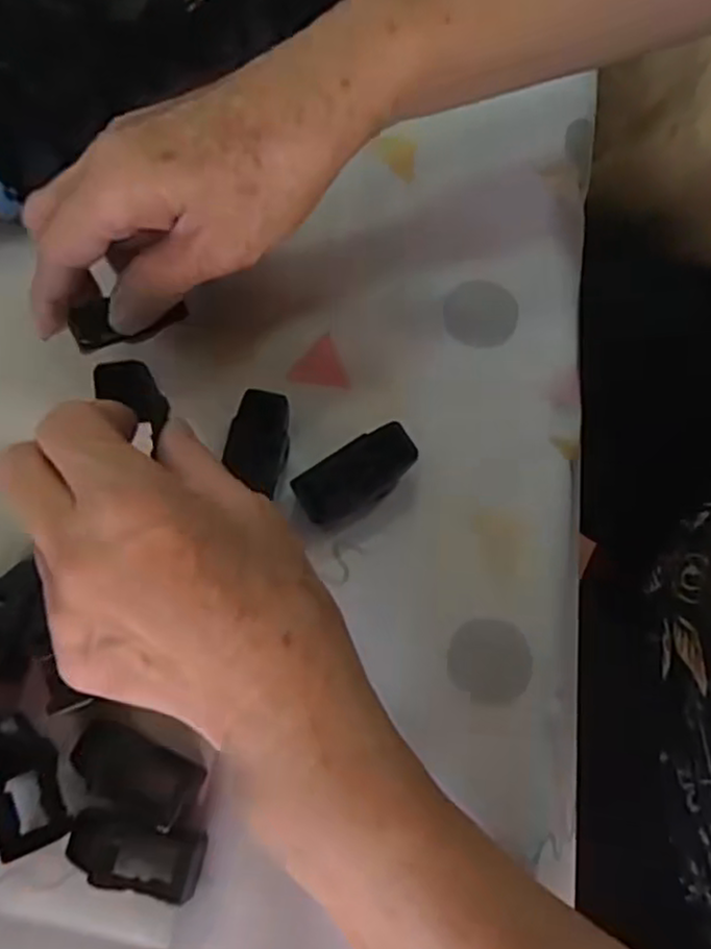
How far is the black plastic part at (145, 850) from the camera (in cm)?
26.5
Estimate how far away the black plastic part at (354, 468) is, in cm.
29.4
